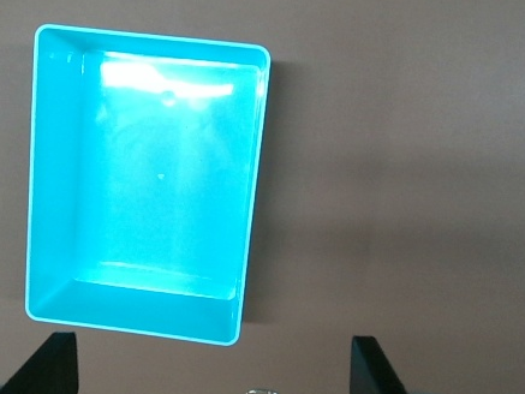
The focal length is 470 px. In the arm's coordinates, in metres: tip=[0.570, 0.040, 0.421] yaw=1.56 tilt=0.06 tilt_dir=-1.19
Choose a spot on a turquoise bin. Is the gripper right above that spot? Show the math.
Turquoise bin: at (48, 183)
Going straight down, the gripper lands at: (252, 211)
Gap right in the picture ≈ -0.230 m
Gap up in the picture ≈ 0.032 m
Picture right, in the arm's axes = (cos(yaw), sin(yaw)) = (cos(1.56), sin(1.56)) = (0.011, 1.000)
Picture up, in the arm's axes = (-sin(yaw), cos(yaw)) = (-1.000, 0.011)
Move = gap right × picture right + gap up × picture up = -0.230 × (0.011, 1.000) + 0.032 × (-1.000, 0.011) = (-0.035, -0.230) m
Goal = tip + move = (0.570, 0.040) + (-0.035, -0.230) = (0.535, -0.190) m
Length of the move = √((-0.035)² + (-0.230)²) = 0.233 m
Lined up (within 0.02 m)? 0.233 ≥ 0.02, so no
